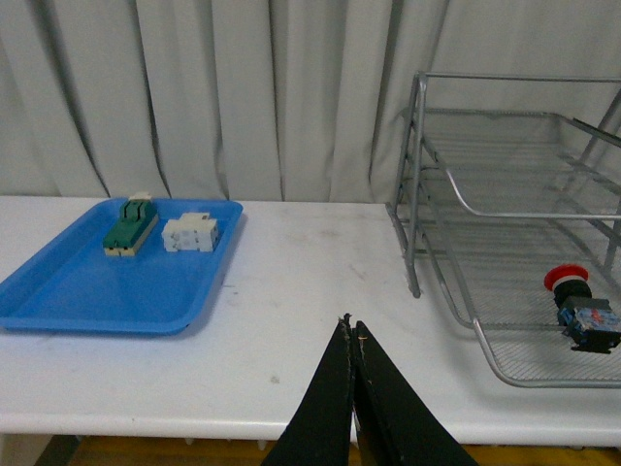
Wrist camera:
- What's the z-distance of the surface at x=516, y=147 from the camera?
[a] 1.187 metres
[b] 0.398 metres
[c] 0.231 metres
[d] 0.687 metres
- d
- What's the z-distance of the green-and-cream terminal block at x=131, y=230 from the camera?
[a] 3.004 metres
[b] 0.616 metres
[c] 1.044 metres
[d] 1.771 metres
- b
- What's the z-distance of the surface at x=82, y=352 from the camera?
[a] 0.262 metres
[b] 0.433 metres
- b
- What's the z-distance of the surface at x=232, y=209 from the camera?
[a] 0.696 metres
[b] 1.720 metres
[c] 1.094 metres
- a
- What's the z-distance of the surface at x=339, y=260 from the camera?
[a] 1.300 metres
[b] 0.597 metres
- b
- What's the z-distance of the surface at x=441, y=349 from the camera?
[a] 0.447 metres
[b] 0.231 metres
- a
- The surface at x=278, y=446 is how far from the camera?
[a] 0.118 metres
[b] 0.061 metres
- b
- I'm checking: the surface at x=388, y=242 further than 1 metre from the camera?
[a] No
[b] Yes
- a
